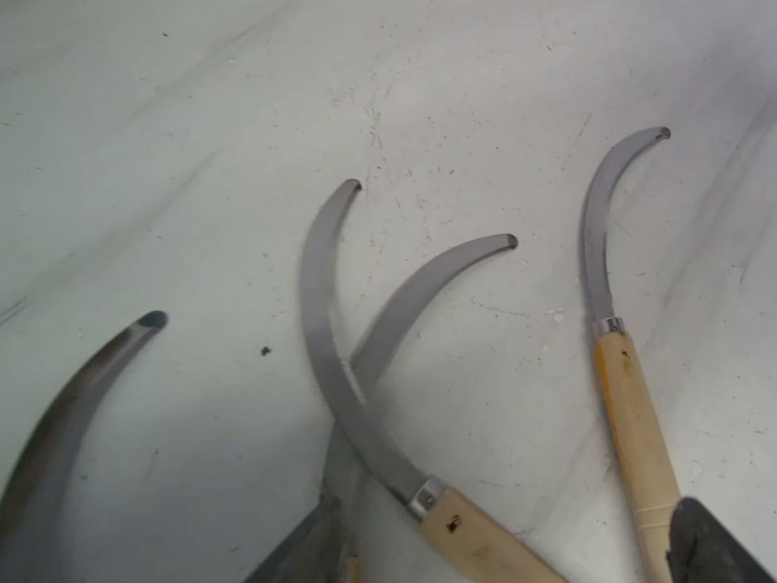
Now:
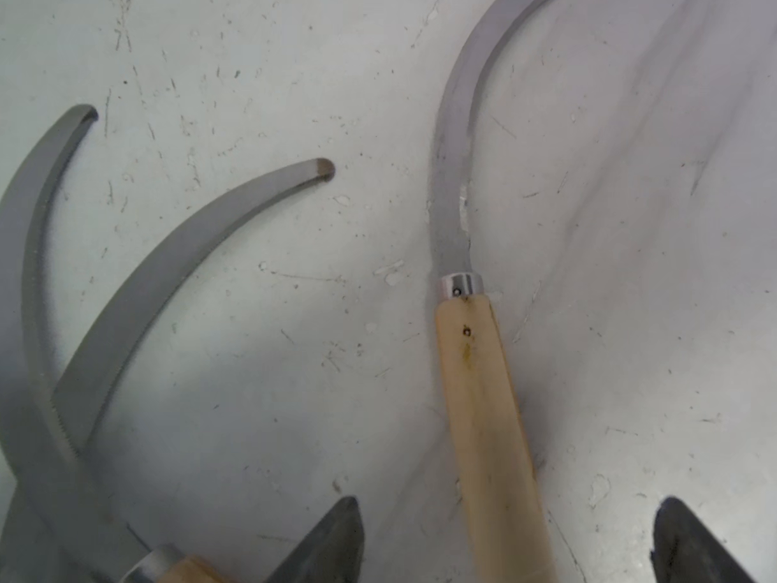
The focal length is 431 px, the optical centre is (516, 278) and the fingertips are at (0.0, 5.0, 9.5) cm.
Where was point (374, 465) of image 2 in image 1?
[553, 441]
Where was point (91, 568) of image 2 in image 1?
[389, 485]
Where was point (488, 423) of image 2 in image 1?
[642, 411]
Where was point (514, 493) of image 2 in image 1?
[661, 455]
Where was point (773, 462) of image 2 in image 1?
out of view
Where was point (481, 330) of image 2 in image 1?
[632, 353]
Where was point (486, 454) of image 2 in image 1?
[643, 430]
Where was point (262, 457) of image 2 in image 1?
[480, 427]
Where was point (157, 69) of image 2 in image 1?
[399, 161]
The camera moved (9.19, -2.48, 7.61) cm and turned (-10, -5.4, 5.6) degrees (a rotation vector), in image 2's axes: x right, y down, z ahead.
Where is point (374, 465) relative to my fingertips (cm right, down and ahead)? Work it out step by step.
In image 1: (553, 441)
Lens distortion: small
Corrected for the turn = (553, 441) rotated by (10, 5.4, -5.6) degrees = (603, 355)
Parallax in x = 603 - 374 = 229 px
Pixels from centre = 603 - 516 = 87 px
Depth = (focal length · move right - pixels from centre · move ahead) / parallax = (431 · 9.19 - 87 · 7.61) / 229 = (3960.89 - 662.07) / 229 = 3298.82 / 229 = 14.4 cm
Right of the camera ≈ -4.8 cm
Down from the camera ≈ 5.9 cm
From the fingertips = (right, down, depth) - fingertips = (-4.8, 5.9, 14.4) - (0.0, 5.0, 9.5) = (-4.8, 0.9, 4.9) cm
Between the fingers? no
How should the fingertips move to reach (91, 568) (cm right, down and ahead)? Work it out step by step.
In image 1: (389, 485)
Lens distortion: small
Corrected for the turn = (389, 485) rotated by (10, 5.4, -5.6) degrees = (454, 404)
Parallax in x = 454 - 91 = 363 px
Pixels from centre = 454 - 516 = -62 px
Depth = (focal length · move right - pixels from centre · move ahead) / parallax = (431 · 9.19 - (-62) · 7.61) / 363 = (3960.89 - (-471.82)) / 363 = 4432.71 / 363 = 12.2 cm
Right of the camera ≈ -12.1 cm
Down from the camera ≈ 7.7 cm
From the fingertips = (right, down, depth) - fingertips = (-12.1, 7.7, 12.2) - (0.0, 5.0, 9.5) = (-12.1, 2.7, 2.7) cm
Between the fingers? no
